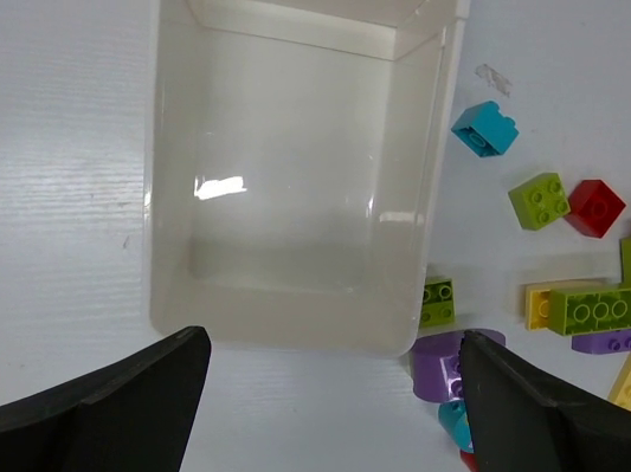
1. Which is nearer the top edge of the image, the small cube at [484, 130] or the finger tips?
The small cube at [484, 130].
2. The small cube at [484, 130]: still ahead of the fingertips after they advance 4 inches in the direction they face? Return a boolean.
True
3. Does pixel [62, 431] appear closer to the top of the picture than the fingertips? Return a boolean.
False.
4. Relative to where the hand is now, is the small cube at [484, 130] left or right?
Right.
